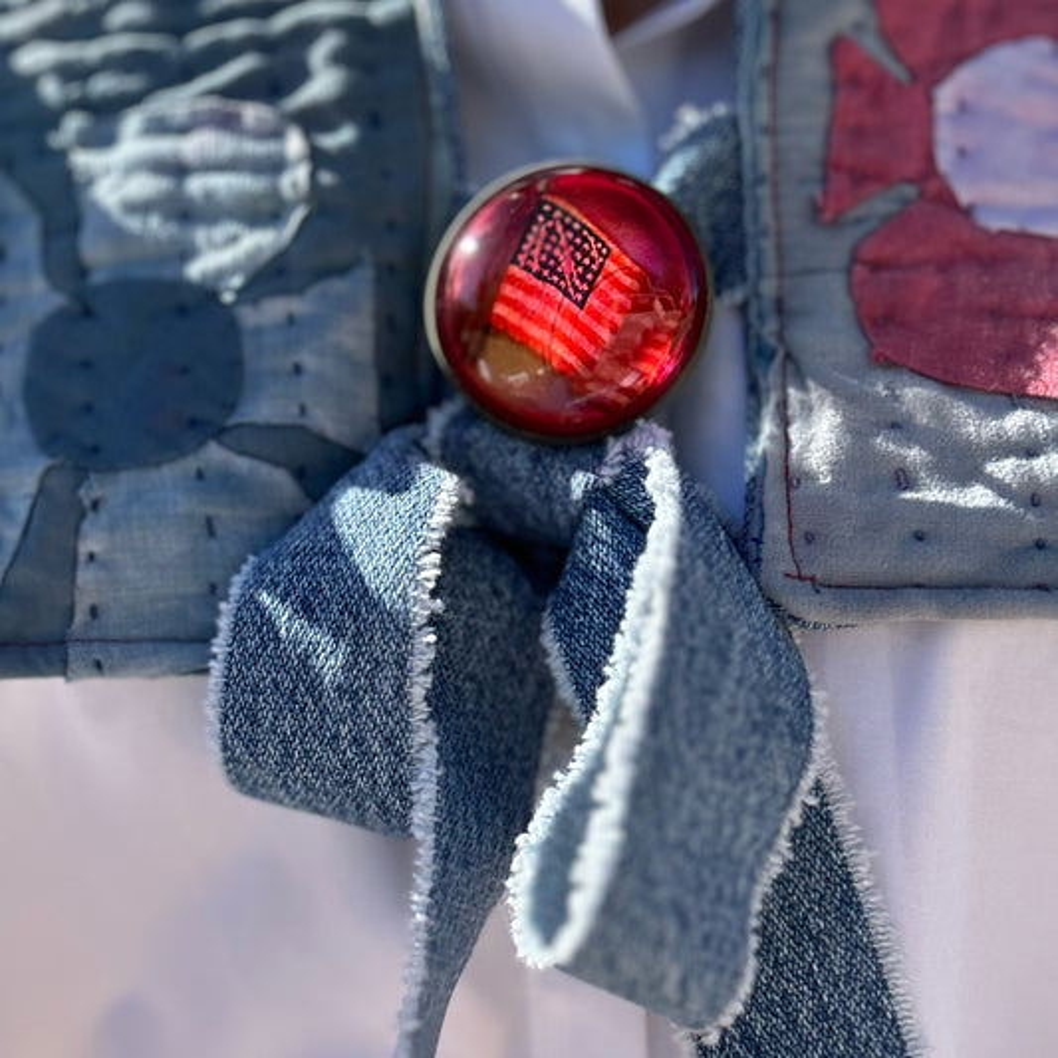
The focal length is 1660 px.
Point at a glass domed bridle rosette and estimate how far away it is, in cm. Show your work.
Position in the image: (566, 300)
Edges: (435, 354), (697, 247)
Size in the image = sqrt((697 - 435)^2 + (354 - 247)^2) = 283 px
True size ≈ 3.9 cm
Distance = focal length * true size / size in the image = 1660 * 3.9 / 283 = 22.9 cm
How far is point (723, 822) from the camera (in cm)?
19.9
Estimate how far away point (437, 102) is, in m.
0.26
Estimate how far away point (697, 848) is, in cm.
19.6
